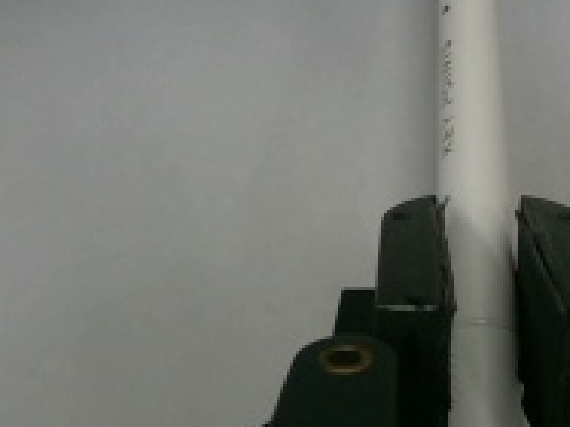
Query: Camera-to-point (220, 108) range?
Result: 16.5 centimetres
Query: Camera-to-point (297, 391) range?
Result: 6.3 centimetres
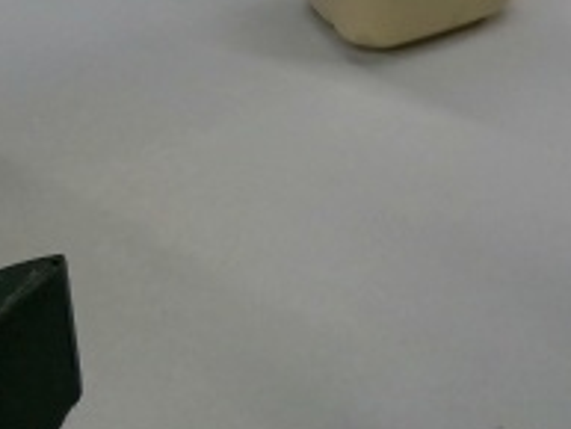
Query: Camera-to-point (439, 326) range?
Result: 16.7 centimetres
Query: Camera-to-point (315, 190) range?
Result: 21.4 centimetres
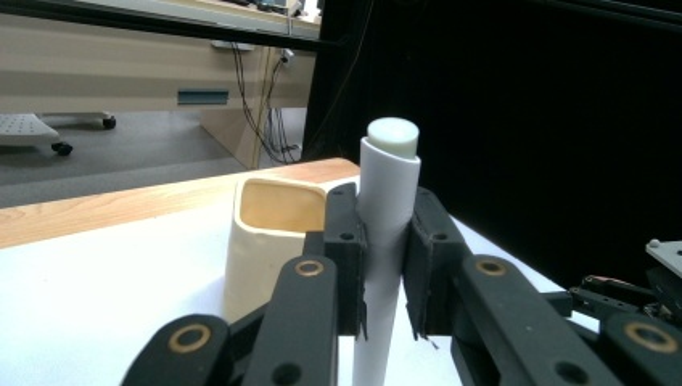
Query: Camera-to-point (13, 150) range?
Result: 145.2 centimetres
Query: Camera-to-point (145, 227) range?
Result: 37.5 centimetres
